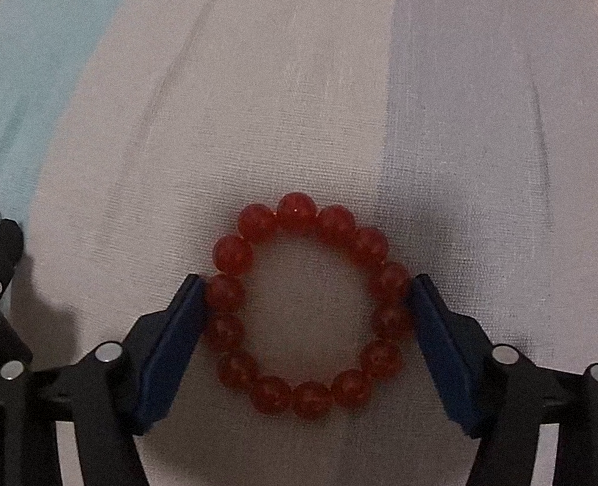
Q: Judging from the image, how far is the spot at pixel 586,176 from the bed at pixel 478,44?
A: 0.080 metres
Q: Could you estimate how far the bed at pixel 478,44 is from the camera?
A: 0.135 metres
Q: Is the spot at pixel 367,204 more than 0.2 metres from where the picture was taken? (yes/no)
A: no
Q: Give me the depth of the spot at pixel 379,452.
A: 0.113 metres
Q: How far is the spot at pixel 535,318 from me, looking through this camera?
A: 0.117 metres
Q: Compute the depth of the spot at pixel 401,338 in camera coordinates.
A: 0.114 metres
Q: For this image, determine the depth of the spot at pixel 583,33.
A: 0.135 metres
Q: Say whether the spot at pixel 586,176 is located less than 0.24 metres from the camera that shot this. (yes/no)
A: yes
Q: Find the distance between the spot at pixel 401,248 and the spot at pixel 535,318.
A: 0.063 metres
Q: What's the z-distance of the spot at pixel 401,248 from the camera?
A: 0.122 metres
